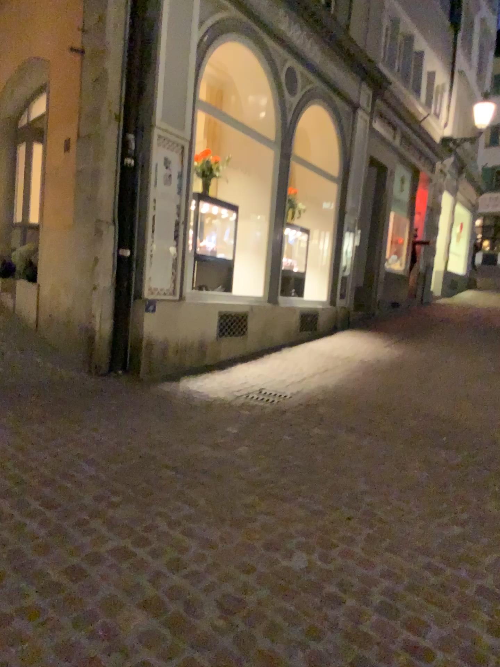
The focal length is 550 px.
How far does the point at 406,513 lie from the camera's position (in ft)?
9.23

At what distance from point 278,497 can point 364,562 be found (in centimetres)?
61

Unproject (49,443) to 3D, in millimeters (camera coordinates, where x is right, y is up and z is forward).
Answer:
(-1166, -682, 3199)

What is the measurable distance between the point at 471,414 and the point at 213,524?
3087 mm

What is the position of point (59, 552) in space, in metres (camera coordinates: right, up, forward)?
(-0.73, -0.88, 2.13)

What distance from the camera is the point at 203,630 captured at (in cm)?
181

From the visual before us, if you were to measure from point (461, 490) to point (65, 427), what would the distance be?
2.44 m

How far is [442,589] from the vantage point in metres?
2.22

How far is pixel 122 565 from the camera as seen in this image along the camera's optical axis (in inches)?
82.1

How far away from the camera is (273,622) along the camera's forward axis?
189cm

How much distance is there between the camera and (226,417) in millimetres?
4129

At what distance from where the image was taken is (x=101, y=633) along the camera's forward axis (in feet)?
5.66

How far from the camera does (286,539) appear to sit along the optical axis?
2.43 m

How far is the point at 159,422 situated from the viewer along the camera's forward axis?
383 centimetres

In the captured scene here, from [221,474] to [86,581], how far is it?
3.79 feet

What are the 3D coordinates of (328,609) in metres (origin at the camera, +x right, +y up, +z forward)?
(0.29, -1.03, 1.99)

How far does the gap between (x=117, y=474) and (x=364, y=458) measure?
61.4 inches
